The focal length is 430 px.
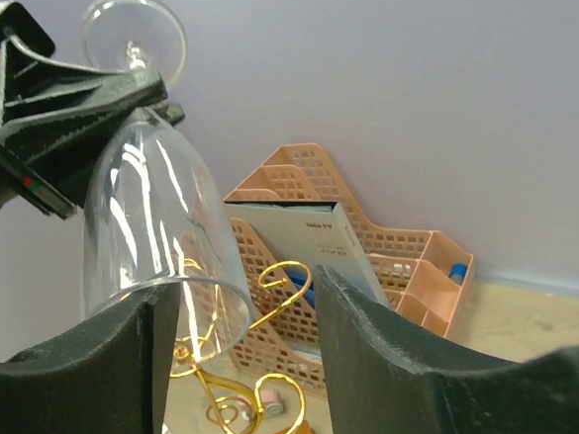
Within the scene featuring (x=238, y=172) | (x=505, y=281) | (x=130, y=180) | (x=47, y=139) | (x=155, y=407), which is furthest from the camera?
(x=238, y=172)

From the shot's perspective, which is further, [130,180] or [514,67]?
[514,67]

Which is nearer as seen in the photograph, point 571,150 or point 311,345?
point 571,150

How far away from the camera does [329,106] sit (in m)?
0.758

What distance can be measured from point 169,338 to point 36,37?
10.74 inches

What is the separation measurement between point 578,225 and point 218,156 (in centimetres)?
69.5

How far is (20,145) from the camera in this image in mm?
197

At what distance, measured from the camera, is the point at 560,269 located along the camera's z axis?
2.317 ft

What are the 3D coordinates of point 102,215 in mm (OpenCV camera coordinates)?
(-73, -1, 162)

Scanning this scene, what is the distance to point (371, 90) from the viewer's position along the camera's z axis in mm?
701

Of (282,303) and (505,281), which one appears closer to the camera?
(282,303)

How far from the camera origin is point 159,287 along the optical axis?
4.63 inches

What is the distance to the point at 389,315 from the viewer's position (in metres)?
0.100

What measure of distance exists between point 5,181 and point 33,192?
0.015 meters

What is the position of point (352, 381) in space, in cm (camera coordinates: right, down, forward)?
(1.4, 3.7, 9.6)

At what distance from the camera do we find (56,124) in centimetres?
19.7

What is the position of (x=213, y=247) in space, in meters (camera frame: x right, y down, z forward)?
(-0.028, 0.011, 0.153)

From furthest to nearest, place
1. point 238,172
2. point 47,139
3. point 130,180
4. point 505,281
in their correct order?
point 238,172, point 505,281, point 47,139, point 130,180

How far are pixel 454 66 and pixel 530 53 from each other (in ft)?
0.293

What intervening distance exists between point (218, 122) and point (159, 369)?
0.869 m

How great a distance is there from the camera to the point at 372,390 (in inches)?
3.18

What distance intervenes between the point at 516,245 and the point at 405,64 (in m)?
0.341

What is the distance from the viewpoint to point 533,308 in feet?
2.266
